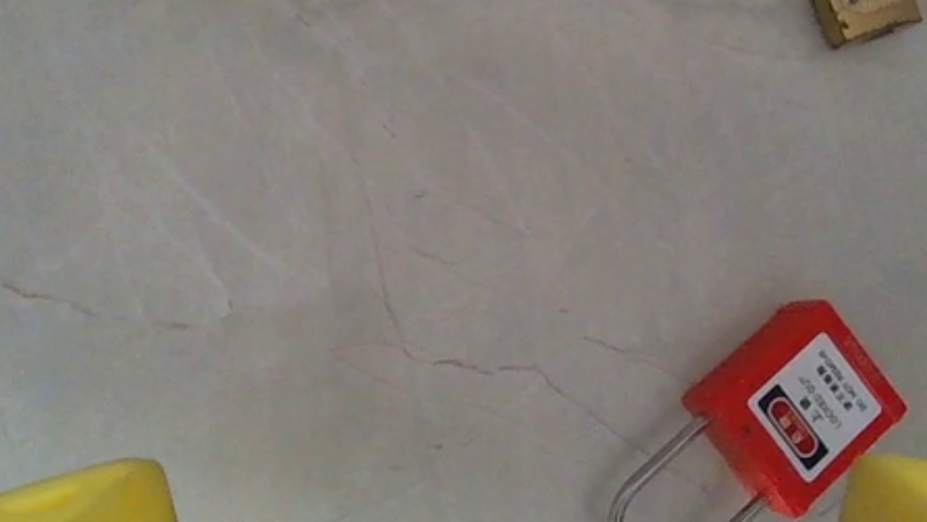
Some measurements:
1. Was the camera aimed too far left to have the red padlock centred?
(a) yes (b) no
(a) yes
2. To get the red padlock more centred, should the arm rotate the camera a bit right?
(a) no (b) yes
(b) yes
